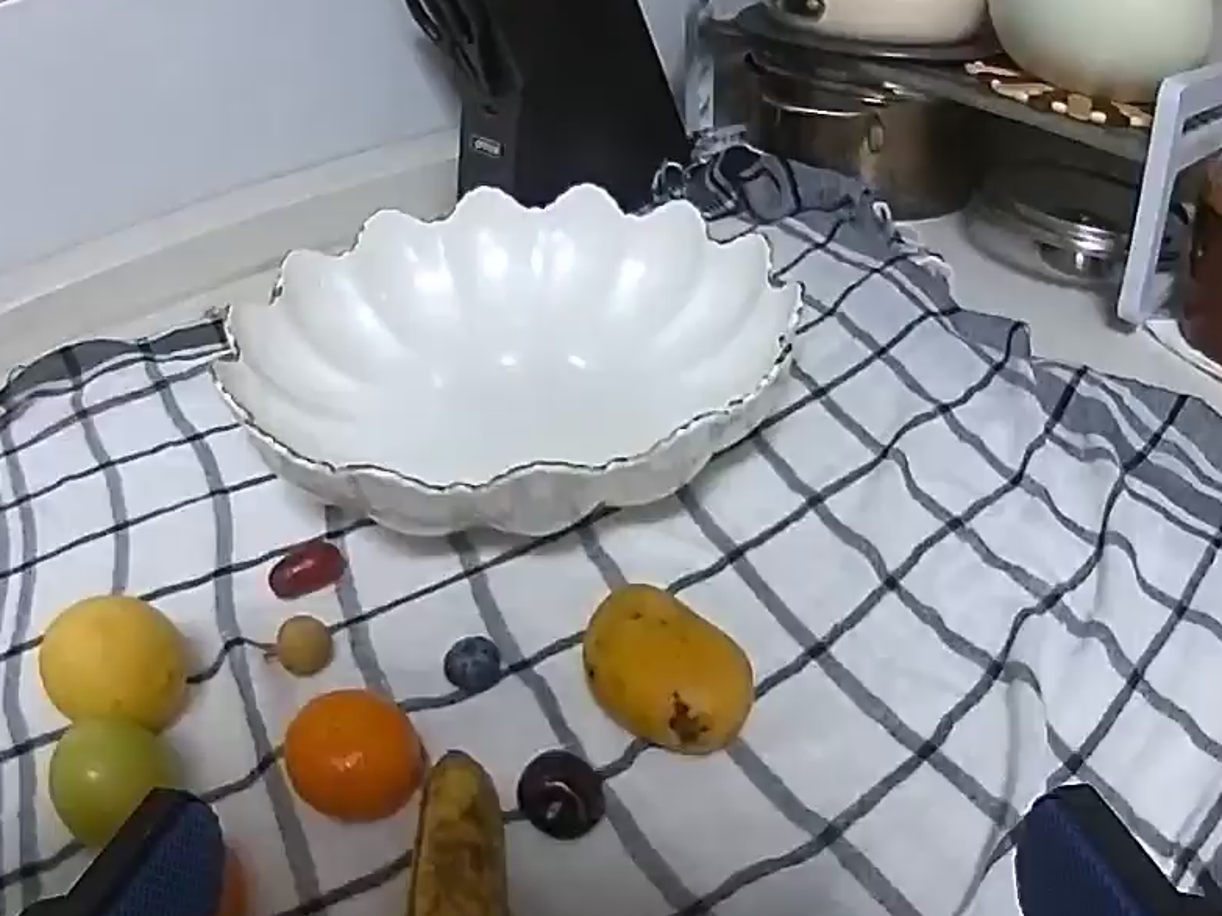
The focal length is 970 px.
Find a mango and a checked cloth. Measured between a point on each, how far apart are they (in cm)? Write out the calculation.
Mango: pixel (665, 665), depth: about 31.9 cm
Checked cloth: pixel (920, 688), depth: about 34.8 cm
Gap in the image plane: about 9.9 cm
Depth gap = 34.8 - 31.9 = 2.9 cm
Total distance = sqrt(gap in the image plane^2 + depth gap^2) = sqrt(9.9^2 + 2.9^2) = 10.3 cm
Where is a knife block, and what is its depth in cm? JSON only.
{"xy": [561, 56], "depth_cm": 59.2}
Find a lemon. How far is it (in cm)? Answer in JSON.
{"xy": [111, 660], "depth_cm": 31.2}
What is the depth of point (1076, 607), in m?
0.374
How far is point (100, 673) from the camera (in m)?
0.309
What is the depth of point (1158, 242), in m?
0.501
